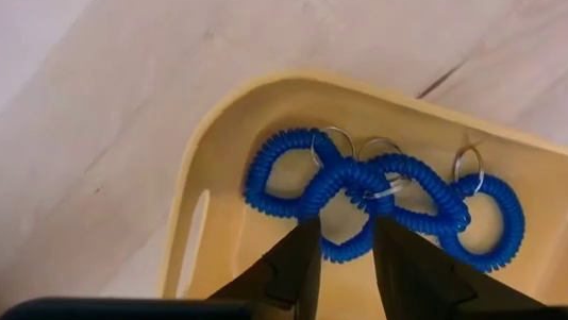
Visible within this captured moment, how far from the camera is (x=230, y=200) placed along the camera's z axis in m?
0.175

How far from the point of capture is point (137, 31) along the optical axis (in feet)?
0.561

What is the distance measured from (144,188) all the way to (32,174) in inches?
2.34

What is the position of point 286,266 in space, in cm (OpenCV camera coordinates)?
(0.1, 2.1, 6.9)

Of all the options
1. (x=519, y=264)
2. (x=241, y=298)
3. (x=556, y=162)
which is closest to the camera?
(x=241, y=298)

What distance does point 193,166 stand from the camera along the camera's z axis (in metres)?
0.103

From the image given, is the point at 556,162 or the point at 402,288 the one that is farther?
the point at 556,162

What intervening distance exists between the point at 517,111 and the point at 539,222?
2.52 inches

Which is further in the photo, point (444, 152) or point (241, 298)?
point (444, 152)

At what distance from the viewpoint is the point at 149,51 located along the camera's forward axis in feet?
0.567

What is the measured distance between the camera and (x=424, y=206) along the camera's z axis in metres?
0.180

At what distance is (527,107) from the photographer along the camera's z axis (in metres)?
0.172

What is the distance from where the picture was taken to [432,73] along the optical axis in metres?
0.170

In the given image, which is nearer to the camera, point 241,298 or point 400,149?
point 241,298

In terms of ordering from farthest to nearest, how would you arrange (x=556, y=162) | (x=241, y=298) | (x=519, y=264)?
(x=519, y=264), (x=556, y=162), (x=241, y=298)

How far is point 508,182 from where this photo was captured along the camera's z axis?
0.175 m

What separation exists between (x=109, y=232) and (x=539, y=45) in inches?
9.75

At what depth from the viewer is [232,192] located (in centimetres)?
17.5

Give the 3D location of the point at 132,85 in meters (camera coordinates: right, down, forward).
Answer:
(-0.075, -0.037, 0.177)

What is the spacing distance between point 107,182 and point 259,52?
0.106m

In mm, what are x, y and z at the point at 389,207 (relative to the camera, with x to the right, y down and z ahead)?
(54, 24, 172)

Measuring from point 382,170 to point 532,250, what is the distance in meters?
0.103

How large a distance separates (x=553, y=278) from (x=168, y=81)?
0.234 m
